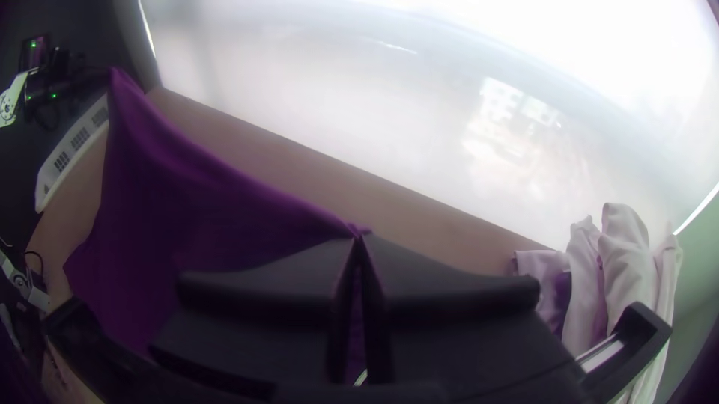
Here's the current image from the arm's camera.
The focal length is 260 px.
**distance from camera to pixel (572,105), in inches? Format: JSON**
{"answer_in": 10.9}

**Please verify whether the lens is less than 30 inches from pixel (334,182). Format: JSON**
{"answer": true}

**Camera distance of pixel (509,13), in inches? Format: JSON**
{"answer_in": 9.8}

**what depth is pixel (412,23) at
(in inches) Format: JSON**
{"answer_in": 12.8}

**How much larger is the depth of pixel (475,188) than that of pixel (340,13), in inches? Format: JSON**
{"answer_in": 3.9}

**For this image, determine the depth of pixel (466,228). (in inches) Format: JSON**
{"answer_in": 14.1}

